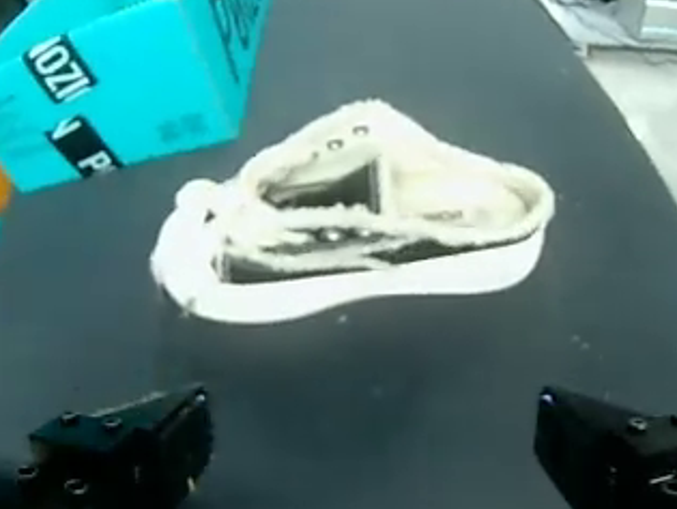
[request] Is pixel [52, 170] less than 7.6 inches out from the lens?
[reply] No.
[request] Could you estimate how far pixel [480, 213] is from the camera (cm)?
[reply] Looks like 29.1 centimeters.
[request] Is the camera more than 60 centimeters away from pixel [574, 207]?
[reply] No.
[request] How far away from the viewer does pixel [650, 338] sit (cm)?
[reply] About 24.6 centimeters.
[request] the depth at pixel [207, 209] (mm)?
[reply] 270 millimeters, roughly.
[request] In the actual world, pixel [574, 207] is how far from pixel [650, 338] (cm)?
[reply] About 11.8 centimeters.
